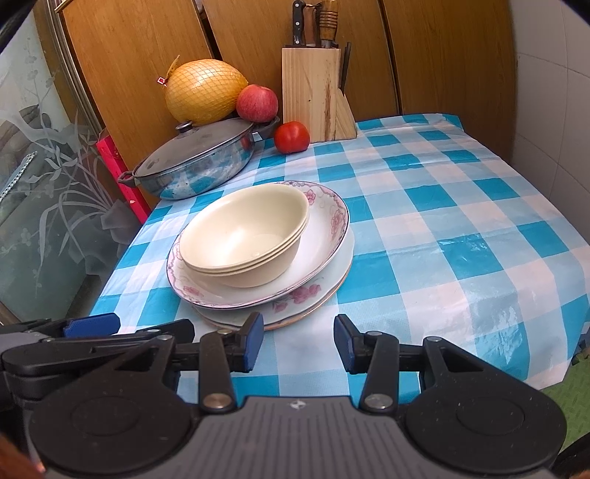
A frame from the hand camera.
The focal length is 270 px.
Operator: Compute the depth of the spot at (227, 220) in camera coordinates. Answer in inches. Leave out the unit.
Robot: 10.6
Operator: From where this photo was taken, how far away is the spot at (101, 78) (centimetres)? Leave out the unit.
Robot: 47.4
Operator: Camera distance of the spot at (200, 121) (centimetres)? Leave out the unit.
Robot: 48.2
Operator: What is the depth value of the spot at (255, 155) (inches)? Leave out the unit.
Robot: 22.5
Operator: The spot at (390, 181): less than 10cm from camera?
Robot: No.
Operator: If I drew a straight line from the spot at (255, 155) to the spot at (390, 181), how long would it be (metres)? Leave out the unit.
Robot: 0.324
